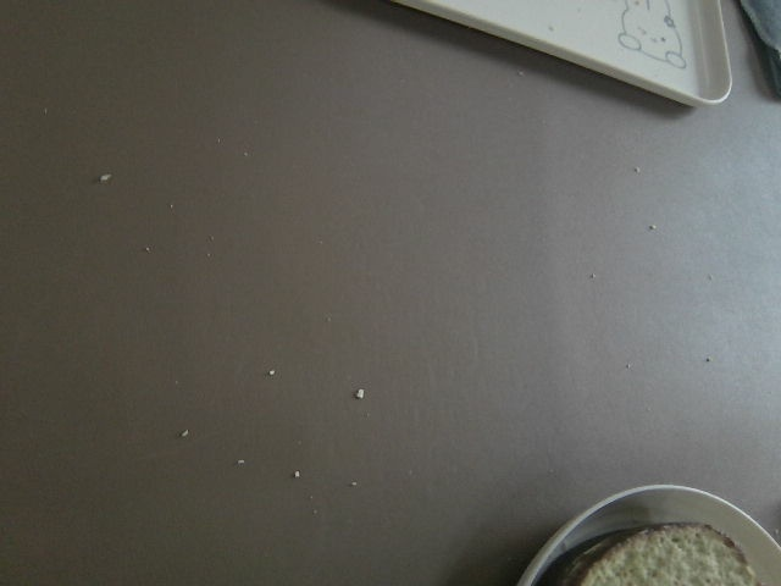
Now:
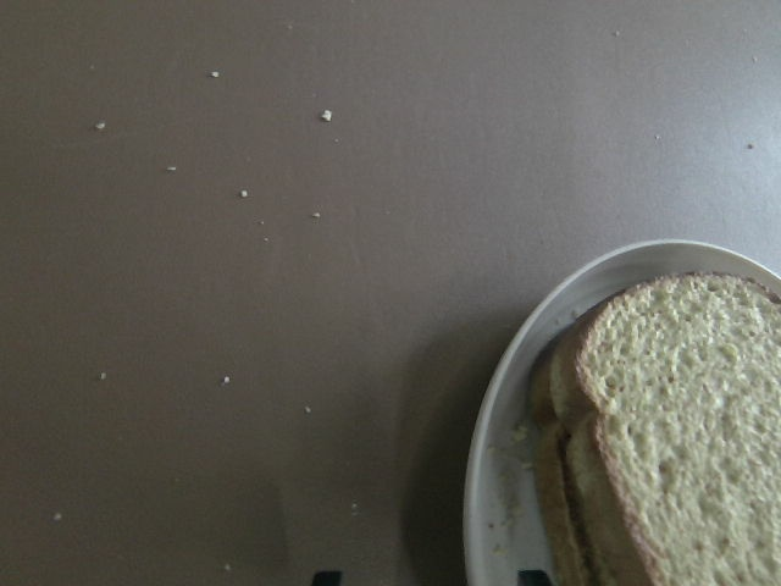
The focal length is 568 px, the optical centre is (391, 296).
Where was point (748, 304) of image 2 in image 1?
[706, 551]
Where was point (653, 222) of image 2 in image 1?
[628, 445]
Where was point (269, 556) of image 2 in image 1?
out of view
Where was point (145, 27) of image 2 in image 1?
[217, 339]
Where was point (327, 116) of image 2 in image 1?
[360, 395]
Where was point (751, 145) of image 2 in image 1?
[708, 359]
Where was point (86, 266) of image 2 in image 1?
[177, 559]
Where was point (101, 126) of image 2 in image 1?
[185, 433]
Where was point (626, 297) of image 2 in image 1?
[604, 561]
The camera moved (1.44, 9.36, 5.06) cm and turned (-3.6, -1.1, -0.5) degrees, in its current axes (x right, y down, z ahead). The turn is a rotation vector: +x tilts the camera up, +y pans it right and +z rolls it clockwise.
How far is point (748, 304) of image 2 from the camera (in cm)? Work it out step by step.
Same point in image 1: (706, 551)
Lens distortion: small
With the camera's turn undone = (706, 551) rotated by (3.6, 1.1, 0.5) degrees = (710, 514)
Shift in y = 514 - 304 = 210 px
Pixels from centre = 514 - 296 = 218 px
Depth = (focal length * move down - pixels from centre * move ahead) / shift = (568 * 9.36 - 218 * 5.06) / 210 = (5316.48 - 1103.08) / 210 = 4213.4 / 210 = 20.1 cm
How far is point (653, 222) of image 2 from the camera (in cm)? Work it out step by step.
Same point in image 1: (628, 445)
Lens distortion: small
With the camera's turn undone = (628, 445) rotated by (3.6, 1.1, 0.5) degrees = (636, 411)
Shift in y = 411 - 222 = 189 px
Pixels from centre = 411 - 296 = 115 px
Depth = (focal length * move down - pixels from centre * move ahead) / shift = (568 * 9.36 - 115 * 5.06) / 189 = (5316.48 - 581.9) / 189 = 4734.58 / 189 = 25.1 cm
